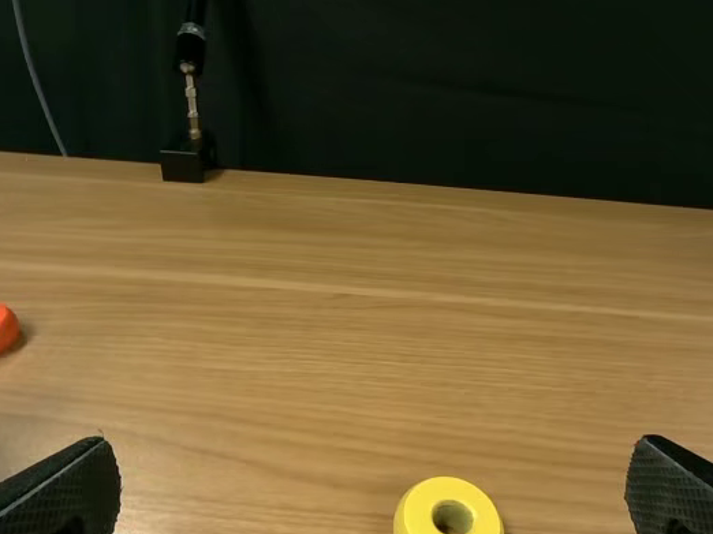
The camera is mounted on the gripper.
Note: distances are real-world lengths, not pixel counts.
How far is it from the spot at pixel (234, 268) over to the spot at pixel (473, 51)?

About 15.8 in.

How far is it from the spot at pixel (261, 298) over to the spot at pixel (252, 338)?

About 1.9 in.

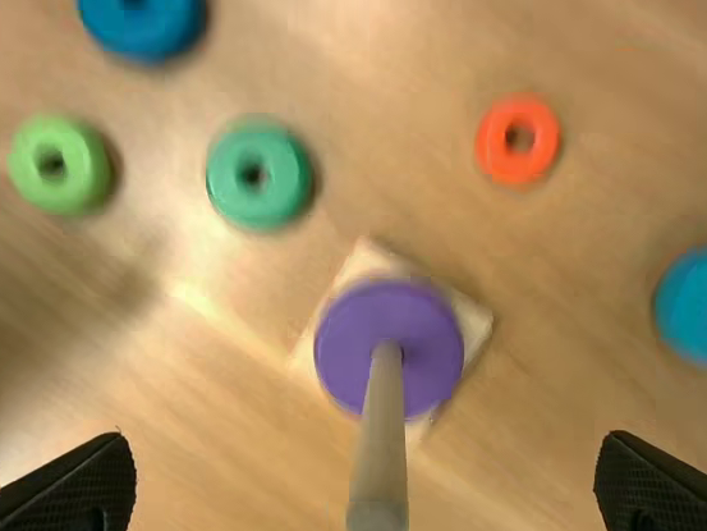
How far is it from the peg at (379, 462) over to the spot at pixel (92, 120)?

About 10.4 in.

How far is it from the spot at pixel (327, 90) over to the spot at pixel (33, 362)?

About 9.5 in.

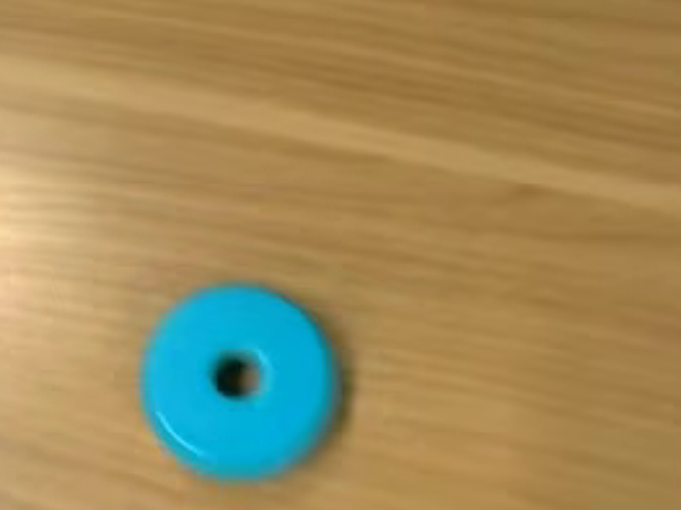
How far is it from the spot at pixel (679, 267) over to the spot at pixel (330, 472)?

About 5.6 in.

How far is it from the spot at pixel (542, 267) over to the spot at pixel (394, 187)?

About 2.3 in.

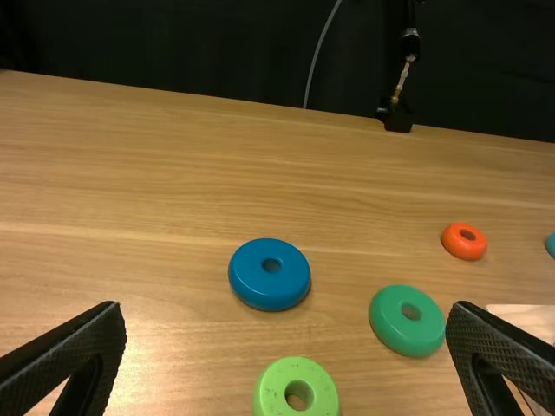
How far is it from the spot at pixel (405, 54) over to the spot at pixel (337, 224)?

About 14.6 in.

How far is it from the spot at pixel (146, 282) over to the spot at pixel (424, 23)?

About 26.2 in.

